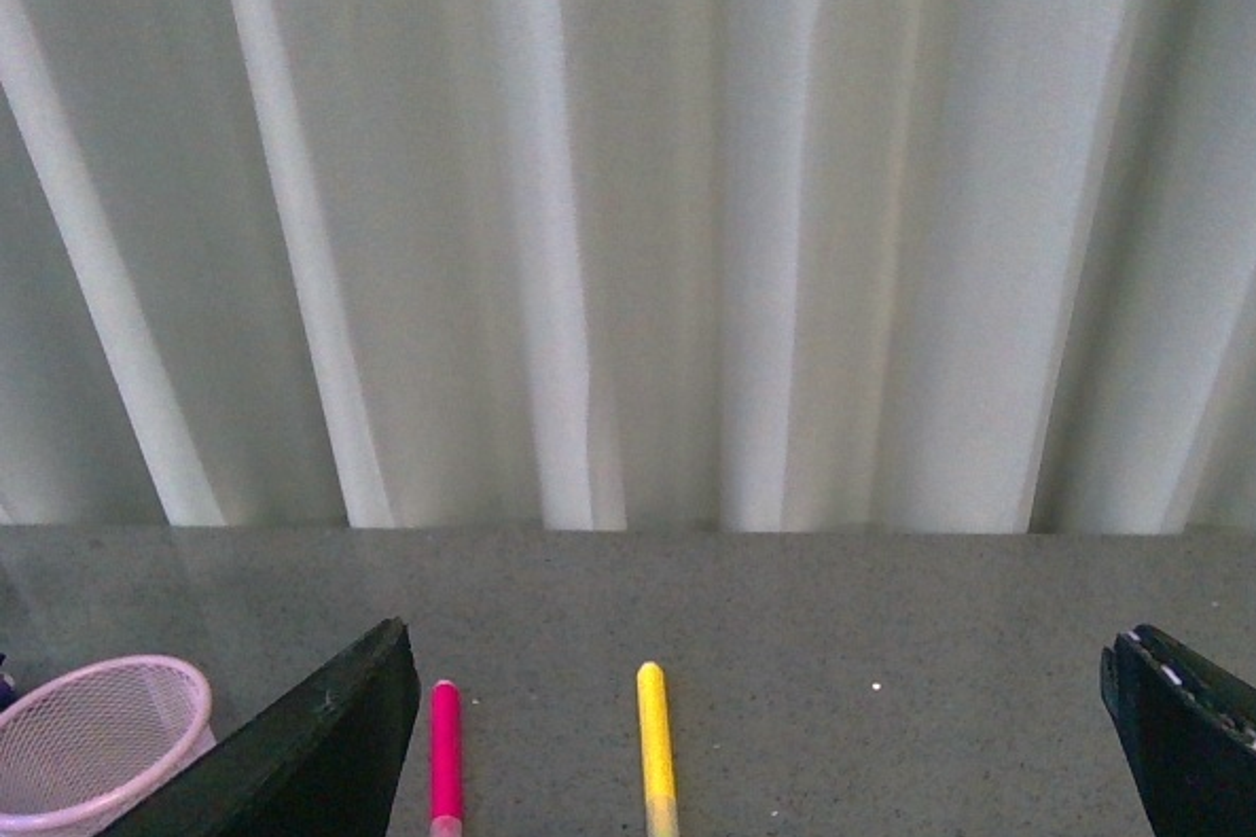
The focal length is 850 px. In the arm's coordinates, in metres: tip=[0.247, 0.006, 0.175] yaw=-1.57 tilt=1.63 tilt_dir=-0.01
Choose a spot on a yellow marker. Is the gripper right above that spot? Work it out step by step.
Yellow marker: pixel (657, 751)
Going straight down, the gripper lands: below the image
Error right in the image ≈ -0.027 m
Error up in the image ≈ 0.255 m
Image right, in the arm's axes = (cos(yaw), sin(yaw)) = (cos(-1.57), sin(-1.57)) = (0.001, -1.000)
Image up, in the arm's axes = (-sin(yaw), cos(yaw)) = (1.000, 0.001)
Move = error right × image right + error up × image up = -0.027 × (0.001, -1.000) + 0.255 × (1.000, 0.001) = (0.255, 0.027) m
Target = tip + move = (0.247, 0.006) + (0.255, 0.027) = (0.502, 0.033) m
Distance to move = √(0.255² + 0.027²) = 0.256 m
Lined up (within 0.02 m)? 0.256 ≥ 0.02, so no
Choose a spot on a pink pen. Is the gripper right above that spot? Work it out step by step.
Pink pen: pixel (445, 744)
Going straight down, the gripper lands: below the image
Error right in the image ≈ -0.142 m
Error up in the image ≈ 0.259 m
Image right, in the arm's axes = (cos(yaw), sin(yaw)) = (cos(-1.57), sin(-1.57)) = (0.001, -1.000)
Image up, in the arm's axes = (-sin(yaw), cos(yaw)) = (1.000, 0.001)
Move = error right × image right + error up × image up = -0.142 × (0.001, -1.000) + 0.259 × (1.000, 0.001) = (0.259, 0.142) m
Target = tip + move = (0.247, 0.006) + (0.259, 0.142) = (0.506, 0.148) m
Distance to move = √(0.259² + 0.142²) = 0.295 m
Lined up (within 0.02 m)? 0.295 ≥ 0.02, so no
